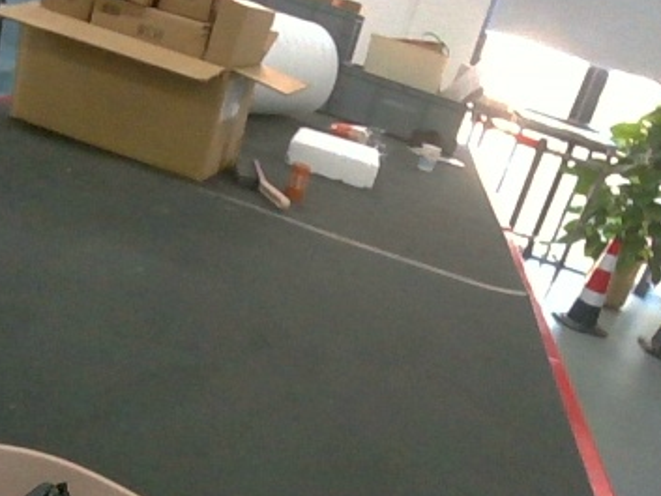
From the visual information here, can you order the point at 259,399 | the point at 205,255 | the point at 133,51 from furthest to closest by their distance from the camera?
1. the point at 133,51
2. the point at 205,255
3. the point at 259,399

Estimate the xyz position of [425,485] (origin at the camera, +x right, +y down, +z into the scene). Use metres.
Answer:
(0.099, 0.250, 0.774)

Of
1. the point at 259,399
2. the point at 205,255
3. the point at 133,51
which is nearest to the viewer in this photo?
the point at 259,399

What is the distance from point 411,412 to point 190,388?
0.28 m

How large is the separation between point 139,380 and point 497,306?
827 mm

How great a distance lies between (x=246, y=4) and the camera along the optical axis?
1504 mm

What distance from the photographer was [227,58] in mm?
1544

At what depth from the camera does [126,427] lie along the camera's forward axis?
70.8cm

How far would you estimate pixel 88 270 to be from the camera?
1.02 meters

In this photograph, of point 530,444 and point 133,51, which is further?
point 133,51

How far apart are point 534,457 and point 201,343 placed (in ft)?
1.42

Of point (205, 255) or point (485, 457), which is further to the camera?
point (205, 255)

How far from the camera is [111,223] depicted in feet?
3.99

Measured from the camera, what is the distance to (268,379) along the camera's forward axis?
0.89 meters

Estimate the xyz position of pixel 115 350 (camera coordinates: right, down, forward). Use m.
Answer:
(-0.244, 0.117, 0.837)

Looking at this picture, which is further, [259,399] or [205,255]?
[205,255]

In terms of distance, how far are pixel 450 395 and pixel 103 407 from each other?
467mm

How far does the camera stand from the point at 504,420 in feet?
3.20

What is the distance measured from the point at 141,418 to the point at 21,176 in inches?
28.67

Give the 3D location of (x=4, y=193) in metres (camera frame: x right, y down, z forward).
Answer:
(-0.526, -0.087, 1.198)

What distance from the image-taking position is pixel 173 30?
5.135ft

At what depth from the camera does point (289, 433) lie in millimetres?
787

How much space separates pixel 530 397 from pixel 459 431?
0.20 metres
